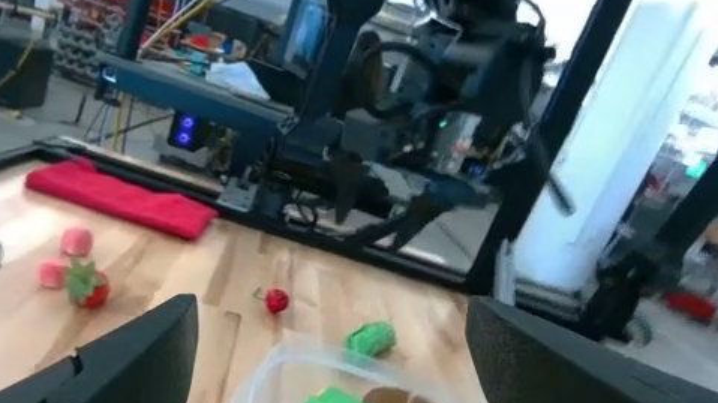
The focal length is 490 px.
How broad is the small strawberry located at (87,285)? Just about 3.7 cm.
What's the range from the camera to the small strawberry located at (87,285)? Looks like 44.6 cm.
